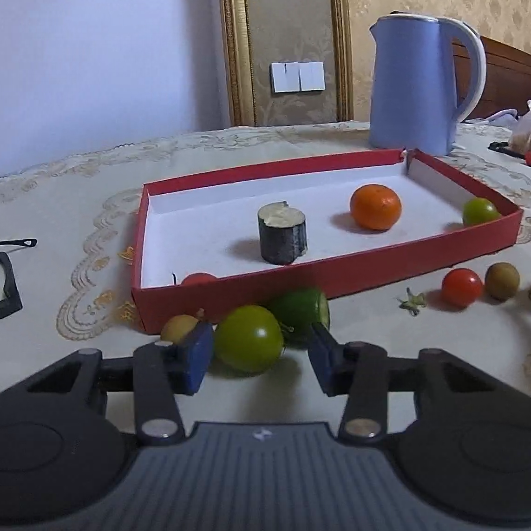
Stretching a string straight from the camera to each, which of the cherry tomato at (461,285) or the blue kettle needs less string?
=> the cherry tomato
Were the cherry tomato at (461,285) swapped with the green fruit at (249,344), would the cherry tomato at (461,285) move toward the left side of the frame?
=> yes
Taking max over x of the image's centre point and the blue kettle, which would be picked, the centre or the object?
=> the object
If a grayscale depth render shows close things white and distant things black, which would be blacker, the green fruit at (249,344) or the blue kettle?
=> the blue kettle
Of two statements, 'the blue kettle is left of the centre' and 'the blue kettle is right of the centre', which is true, the first or the second?
=> the second
If the cherry tomato at (461,285) stays put and the green fruit at (249,344) is nudged sideways toward it, is the green fruit at (249,344) nudged right or left?
=> right
